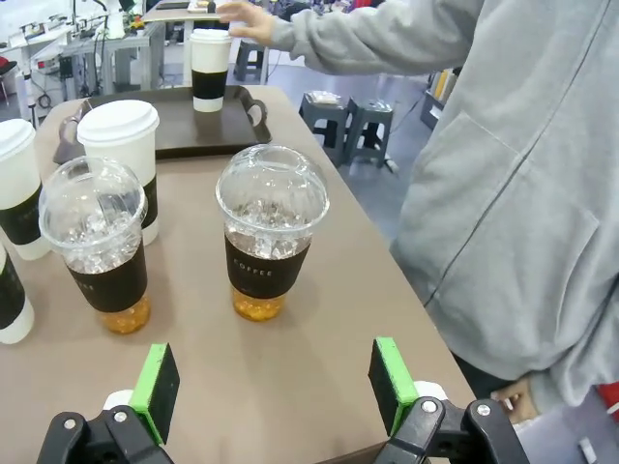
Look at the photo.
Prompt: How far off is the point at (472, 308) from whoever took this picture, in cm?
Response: 41.4 cm

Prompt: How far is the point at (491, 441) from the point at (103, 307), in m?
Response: 0.303 m

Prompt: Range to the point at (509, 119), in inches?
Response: 13.2 in

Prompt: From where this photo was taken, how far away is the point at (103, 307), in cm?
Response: 26.9 cm

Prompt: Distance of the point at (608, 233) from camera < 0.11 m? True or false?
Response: false

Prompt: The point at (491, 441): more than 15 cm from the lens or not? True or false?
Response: false

